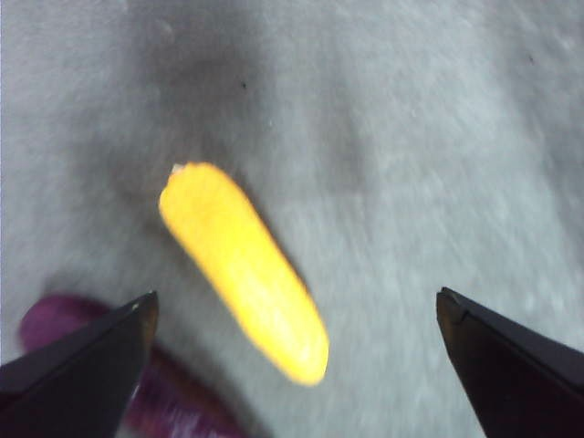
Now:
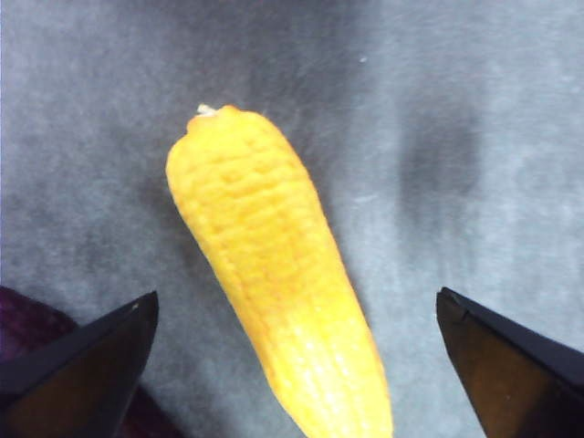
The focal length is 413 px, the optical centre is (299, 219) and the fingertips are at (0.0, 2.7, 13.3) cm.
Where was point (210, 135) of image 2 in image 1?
[184, 185]
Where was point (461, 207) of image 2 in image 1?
[353, 201]
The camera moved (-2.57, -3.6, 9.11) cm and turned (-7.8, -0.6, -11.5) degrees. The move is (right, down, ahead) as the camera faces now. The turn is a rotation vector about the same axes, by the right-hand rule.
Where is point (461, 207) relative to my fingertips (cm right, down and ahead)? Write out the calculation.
Match in image 1: (353, 201)
Lens distortion: small
Without the rotation = (353, 201) rotated by (7.8, 0.6, 11.5) degrees = (366, 156)
Parallax in x = 366 − 461 = -95 px
Pixels from centre = 366 − 299 = 67 px
Depth = (focal length × move right − pixels from centre × move ahead) ÷ parallax = (413 × (-2.57) − 67 × 9.11) ÷ (-95) = (-1061.41 − 610.37) ÷ (-95) = -1671.78 ÷ (-95) = 17.6 cm
Right of the camera = (x − centre x) × depth ÷ focal length = (461 − 299) × 17.6 ÷ 413 = 6.9 cm
Down from the camera = (y − centre y) × depth ÷ focal length = (207 − 219) × 17.6 ÷ 413 = -0.5 cm
Offset = (right, down, depth) − fingertips = (6.9, -0.5, 17.6) − (0.0, 2.7, 13.3) = (6.9, -3.2, 4.3) cm
Between the fingers? no
